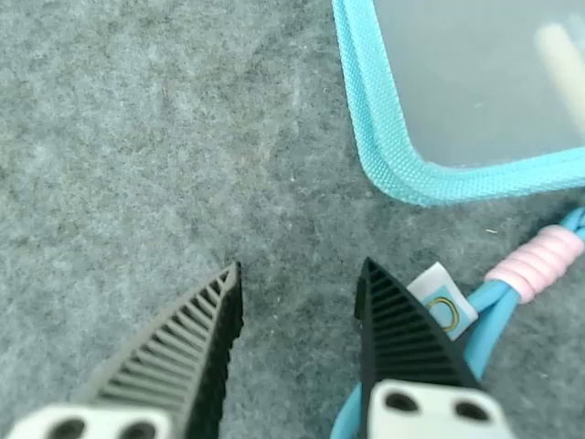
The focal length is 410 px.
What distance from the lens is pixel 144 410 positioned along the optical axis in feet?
0.24

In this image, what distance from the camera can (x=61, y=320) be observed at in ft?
0.48

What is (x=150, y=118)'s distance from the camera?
15.9 cm

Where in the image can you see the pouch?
(375,119)

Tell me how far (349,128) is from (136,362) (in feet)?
0.35

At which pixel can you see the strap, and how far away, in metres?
(539, 263), 0.135 metres

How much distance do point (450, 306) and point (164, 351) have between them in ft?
0.30

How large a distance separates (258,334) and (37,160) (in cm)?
10.8

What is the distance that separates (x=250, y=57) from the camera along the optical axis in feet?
0.53

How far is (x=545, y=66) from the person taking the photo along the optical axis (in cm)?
15.1

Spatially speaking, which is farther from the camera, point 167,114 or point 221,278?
point 167,114

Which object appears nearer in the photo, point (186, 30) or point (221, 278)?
point (221, 278)

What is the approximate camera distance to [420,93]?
152mm

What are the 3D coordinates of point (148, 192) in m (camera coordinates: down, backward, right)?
(-0.011, -0.154, -0.053)

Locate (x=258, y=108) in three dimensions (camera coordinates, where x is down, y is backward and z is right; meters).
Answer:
(-0.044, -0.156, -0.012)

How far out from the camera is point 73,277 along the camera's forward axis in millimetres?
150

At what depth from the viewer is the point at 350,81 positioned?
154mm

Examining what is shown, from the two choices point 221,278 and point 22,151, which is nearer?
point 221,278
